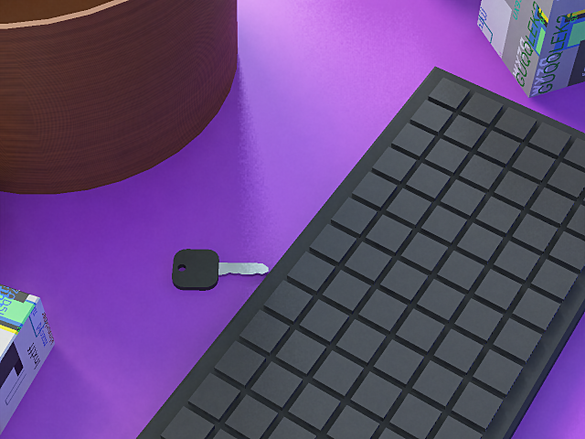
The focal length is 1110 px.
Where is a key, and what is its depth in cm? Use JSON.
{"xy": [207, 269], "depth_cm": 52.4}
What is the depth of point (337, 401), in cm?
46.7
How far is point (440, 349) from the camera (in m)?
0.482
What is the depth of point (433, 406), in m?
0.469
